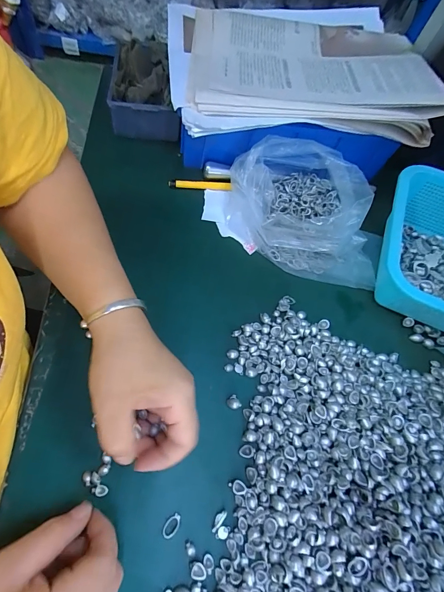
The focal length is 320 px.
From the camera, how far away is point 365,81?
1.198ft

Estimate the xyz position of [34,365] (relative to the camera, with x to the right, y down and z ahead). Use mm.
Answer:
(-176, 64, 283)

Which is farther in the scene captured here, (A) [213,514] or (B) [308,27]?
(B) [308,27]

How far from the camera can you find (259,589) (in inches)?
9.71

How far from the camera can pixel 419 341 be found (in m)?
0.37

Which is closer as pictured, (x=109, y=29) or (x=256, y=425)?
(x=256, y=425)

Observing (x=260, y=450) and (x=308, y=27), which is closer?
(x=260, y=450)

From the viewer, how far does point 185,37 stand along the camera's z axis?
1.375 ft

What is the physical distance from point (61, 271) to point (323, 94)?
1.068 ft

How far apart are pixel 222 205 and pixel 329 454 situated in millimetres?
296

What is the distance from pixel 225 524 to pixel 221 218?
314 millimetres

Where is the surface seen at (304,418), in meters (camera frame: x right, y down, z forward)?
(0.075, 0.114, 0.305)

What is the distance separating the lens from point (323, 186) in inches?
15.76

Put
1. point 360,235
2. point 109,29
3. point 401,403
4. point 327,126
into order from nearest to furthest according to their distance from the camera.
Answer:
1. point 401,403
2. point 327,126
3. point 360,235
4. point 109,29

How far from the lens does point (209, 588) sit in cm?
24.1

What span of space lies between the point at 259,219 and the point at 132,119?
0.22m

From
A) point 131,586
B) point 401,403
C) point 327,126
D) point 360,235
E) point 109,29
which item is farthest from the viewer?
point 109,29

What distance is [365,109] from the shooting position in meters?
0.34

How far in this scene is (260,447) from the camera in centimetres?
28.8

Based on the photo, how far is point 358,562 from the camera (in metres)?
0.26

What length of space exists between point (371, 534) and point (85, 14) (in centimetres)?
269.3

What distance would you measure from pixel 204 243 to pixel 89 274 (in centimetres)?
17.0

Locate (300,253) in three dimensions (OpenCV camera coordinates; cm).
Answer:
(9.2, -5.2, 38.2)
